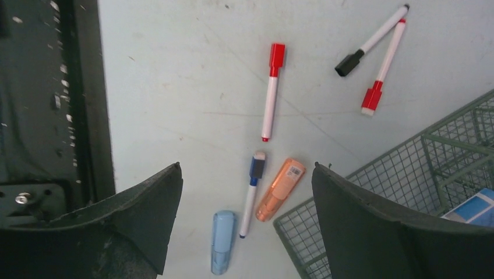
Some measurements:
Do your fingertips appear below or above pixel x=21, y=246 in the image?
above
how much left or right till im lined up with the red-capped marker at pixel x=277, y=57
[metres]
0.031 metres to the right
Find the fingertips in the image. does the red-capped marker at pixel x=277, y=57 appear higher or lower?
higher
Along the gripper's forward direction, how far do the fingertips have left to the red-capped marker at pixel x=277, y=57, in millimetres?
~146 millimetres
